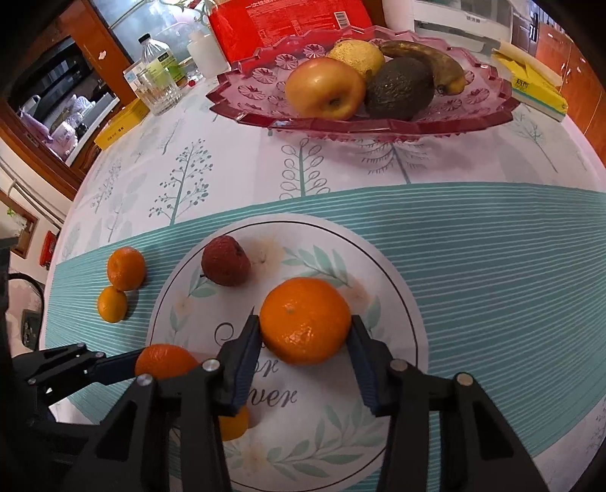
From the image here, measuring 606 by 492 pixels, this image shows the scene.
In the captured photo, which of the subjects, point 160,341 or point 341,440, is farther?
point 160,341

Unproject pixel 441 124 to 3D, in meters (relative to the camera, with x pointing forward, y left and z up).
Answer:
(0.084, -0.067, 0.067)

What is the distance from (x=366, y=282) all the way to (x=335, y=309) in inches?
1.68

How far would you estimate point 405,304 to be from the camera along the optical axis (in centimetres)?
12.5

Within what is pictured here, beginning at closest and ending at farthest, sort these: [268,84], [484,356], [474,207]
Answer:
[484,356] < [474,207] < [268,84]

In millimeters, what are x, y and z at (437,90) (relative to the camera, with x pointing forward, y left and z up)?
(130, -112, 143)

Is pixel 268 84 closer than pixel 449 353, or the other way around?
pixel 449 353

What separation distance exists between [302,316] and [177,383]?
0.06 m

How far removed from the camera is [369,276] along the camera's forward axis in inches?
5.38

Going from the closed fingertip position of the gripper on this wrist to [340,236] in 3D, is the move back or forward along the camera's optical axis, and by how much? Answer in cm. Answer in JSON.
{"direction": "forward", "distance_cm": 2.1}

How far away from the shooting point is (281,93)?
0.20 m

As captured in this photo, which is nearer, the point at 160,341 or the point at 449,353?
the point at 449,353

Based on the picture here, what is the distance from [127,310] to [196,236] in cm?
10.4

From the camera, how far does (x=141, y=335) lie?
0.517ft

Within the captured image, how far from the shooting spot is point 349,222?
15.3 centimetres

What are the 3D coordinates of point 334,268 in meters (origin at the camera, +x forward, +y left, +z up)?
(0.143, -0.019, -0.005)

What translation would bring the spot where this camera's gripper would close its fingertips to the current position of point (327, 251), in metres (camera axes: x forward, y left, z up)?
(0.019, -0.014, 0.042)

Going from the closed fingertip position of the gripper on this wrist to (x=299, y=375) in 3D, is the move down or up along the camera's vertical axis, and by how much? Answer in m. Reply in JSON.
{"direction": "down", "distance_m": 0.031}

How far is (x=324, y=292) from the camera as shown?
10.5 centimetres

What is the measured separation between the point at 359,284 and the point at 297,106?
14.7 cm

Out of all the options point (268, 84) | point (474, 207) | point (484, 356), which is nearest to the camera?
point (484, 356)

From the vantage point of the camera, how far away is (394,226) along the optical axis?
145 mm

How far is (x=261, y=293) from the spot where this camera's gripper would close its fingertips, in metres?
0.04

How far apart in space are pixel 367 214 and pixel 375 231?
1.4cm

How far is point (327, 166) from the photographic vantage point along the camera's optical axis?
176 mm

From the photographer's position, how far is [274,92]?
19.7 cm

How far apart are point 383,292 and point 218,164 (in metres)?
0.20
